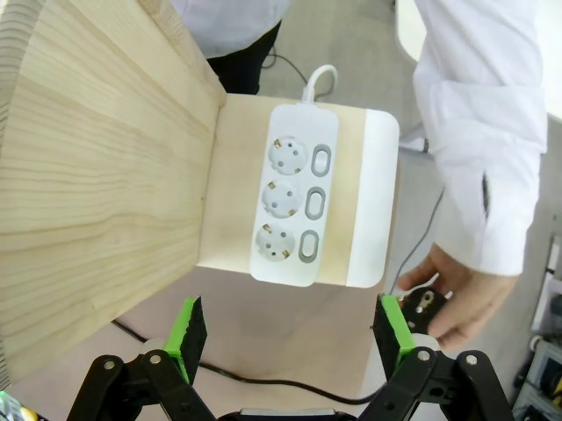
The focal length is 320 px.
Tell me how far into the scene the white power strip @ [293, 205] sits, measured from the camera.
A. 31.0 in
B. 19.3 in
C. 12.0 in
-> C
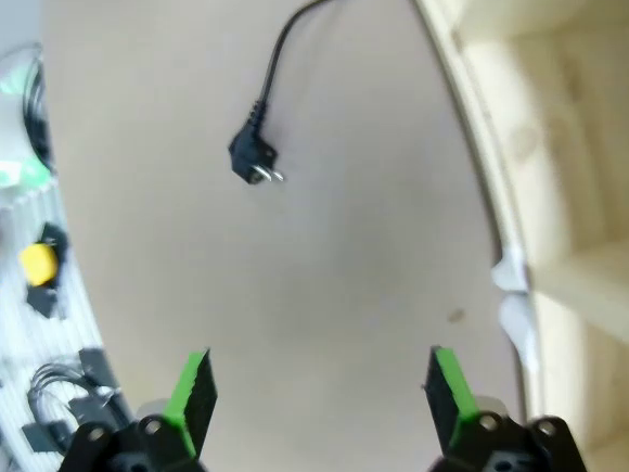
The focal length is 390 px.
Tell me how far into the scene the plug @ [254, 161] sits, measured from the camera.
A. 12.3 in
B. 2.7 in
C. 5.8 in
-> A
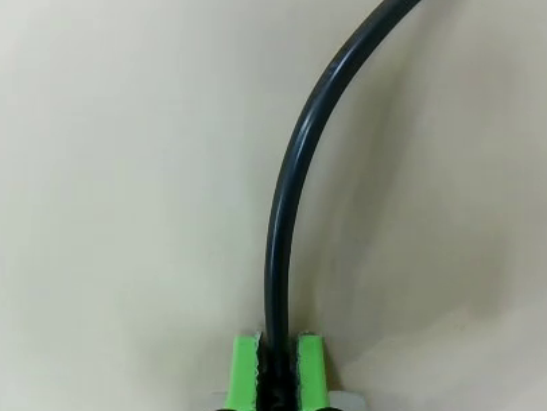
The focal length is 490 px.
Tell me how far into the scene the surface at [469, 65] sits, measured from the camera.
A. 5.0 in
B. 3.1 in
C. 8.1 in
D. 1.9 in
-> A
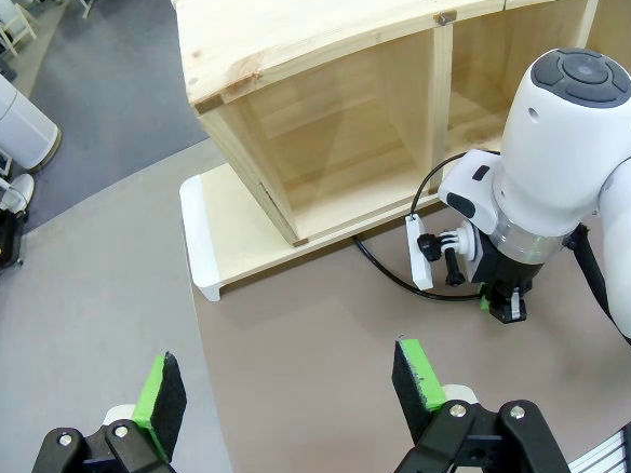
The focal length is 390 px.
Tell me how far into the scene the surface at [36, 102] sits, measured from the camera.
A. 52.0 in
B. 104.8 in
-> B
